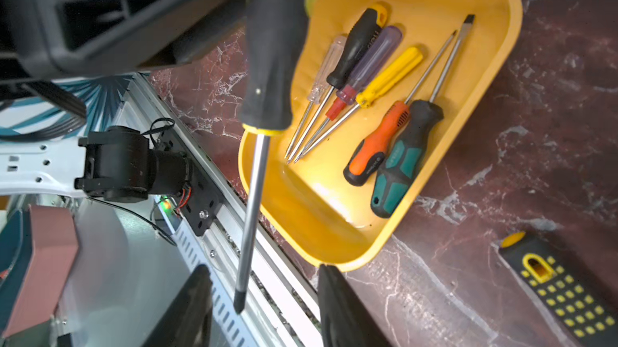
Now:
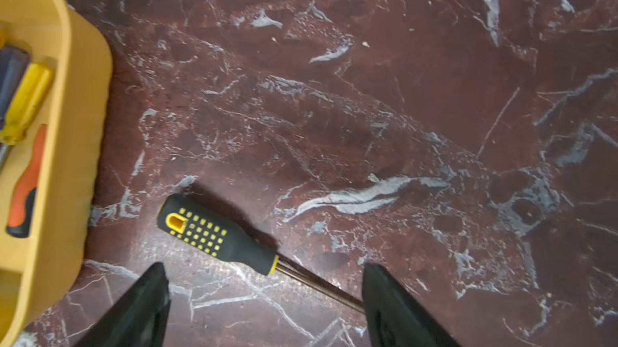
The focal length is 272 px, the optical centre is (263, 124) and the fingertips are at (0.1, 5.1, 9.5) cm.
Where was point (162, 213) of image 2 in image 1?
[519, 248]
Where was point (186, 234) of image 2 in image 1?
[545, 287]
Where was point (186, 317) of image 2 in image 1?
out of view
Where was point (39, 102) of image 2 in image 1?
[398, 81]
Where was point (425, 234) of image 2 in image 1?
out of view
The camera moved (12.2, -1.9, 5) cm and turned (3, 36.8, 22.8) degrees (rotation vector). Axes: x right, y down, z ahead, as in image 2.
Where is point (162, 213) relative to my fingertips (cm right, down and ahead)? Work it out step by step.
Match in image 1: (519, 248)
Lens distortion: small
Corrected for the turn = (519, 248) rotated by (-3, -36.8, -22.8) degrees = (318, 176)
Disparity in x = 318 - 162 = 156 px
Pixels from centre = 318 - 263 = 55 px
Depth = (focal length * move right - pixels from centre * move ahead) / disparity = (272 * 12.2 - 55 * 5) / 156 = (3318.4 - 275) / 156 = 3043.4 / 156 = 19.5 cm
Right of the camera ≈ -7.2 cm
Down from the camera ≈ 6.0 cm
From the fingertips = (right, down, depth) - fingertips = (-7.2, 6.0, 19.5) - (0.1, 5.1, 9.5) = (-7.3, 0.9, 10.0) cm
Would closing now pinch that exact spot? no
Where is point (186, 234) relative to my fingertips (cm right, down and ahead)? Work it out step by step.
Match in image 1: (545, 287)
Lens distortion: small
Corrected for the turn = (545, 287) rotated by (-3, -36.8, -22.8) degrees = (339, 192)
Disparity in x = 339 - 186 = 153 px
Pixels from centre = 339 - 263 = 76 px
Depth = (focal length * move right - pixels from centre * move ahead) / disparity = (272 * 12.2 - 76 * 5) / 153 = (3318.4 - 380) / 153 = 2938.4 / 153 = 19.2 cm
Right of the camera ≈ -5.4 cm
Down from the camera ≈ 7.2 cm
From the fingertips = (right, down, depth) - fingertips = (-5.4, 7.2, 19.2) - (0.1, 5.1, 9.5) = (-5.5, 2.1, 9.7) cm
Would closing now pinch that exact spot? no
